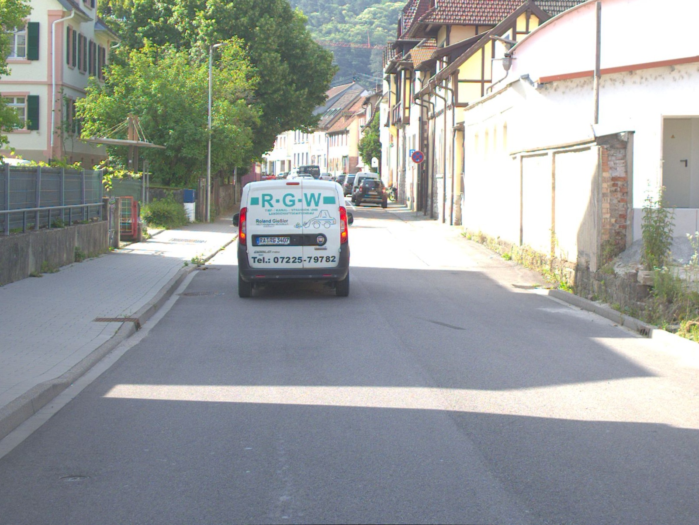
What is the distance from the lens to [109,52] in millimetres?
77055

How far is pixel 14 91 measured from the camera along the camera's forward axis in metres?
67.2

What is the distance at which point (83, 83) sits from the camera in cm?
6906

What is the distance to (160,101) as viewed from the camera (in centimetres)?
5403

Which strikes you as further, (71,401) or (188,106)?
(188,106)

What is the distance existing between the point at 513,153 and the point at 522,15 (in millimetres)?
24958

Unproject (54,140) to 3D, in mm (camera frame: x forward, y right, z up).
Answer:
(67327, -13262, 5436)

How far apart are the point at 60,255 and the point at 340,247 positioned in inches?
243

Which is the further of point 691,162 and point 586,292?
point 691,162

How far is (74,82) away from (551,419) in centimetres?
5797

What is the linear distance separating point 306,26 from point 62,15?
38.8 ft

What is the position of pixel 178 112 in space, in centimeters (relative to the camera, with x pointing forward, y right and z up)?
(5431, -622, 539)

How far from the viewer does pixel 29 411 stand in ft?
36.4

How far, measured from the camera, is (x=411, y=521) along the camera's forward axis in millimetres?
7683

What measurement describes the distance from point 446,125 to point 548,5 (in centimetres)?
1364

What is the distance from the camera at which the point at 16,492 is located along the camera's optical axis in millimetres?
8566

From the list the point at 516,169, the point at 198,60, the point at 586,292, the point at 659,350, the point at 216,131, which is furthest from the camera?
the point at 198,60

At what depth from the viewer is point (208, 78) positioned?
5545 cm

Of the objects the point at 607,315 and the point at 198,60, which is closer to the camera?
the point at 607,315

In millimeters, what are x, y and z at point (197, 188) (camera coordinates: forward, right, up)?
(54159, -5508, 2654)

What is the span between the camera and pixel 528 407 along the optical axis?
12108 millimetres

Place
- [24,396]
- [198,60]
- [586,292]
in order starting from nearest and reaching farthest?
1. [24,396]
2. [586,292]
3. [198,60]

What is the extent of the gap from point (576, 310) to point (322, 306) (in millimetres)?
3817
